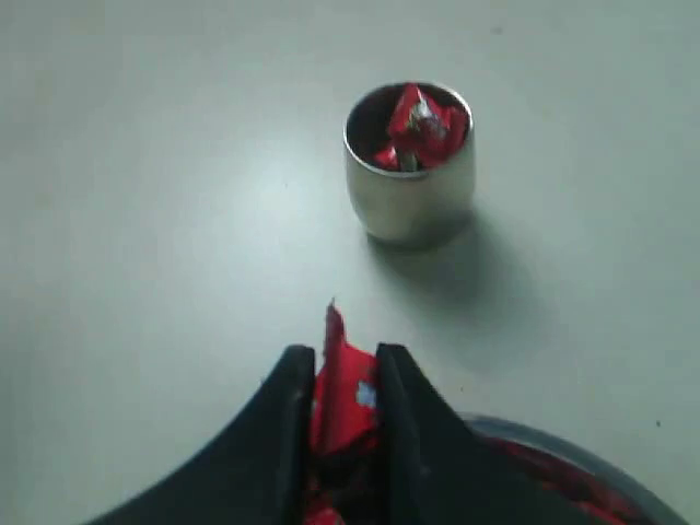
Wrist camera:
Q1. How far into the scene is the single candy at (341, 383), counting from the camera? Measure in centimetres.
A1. It's about 9.4 cm away.

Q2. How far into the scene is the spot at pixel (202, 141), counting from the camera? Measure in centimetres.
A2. It's about 40.0 cm away.

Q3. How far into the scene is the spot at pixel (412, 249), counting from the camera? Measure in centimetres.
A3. It's about 32.6 cm away.

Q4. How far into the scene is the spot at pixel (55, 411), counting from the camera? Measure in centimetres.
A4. It's about 30.2 cm away.

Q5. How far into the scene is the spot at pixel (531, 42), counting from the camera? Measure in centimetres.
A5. It's about 40.9 cm away.

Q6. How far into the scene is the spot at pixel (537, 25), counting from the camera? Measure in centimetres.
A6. It's about 41.8 cm away.

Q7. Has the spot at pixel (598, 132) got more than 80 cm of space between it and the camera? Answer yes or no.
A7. no

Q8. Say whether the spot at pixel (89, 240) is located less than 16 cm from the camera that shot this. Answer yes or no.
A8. no

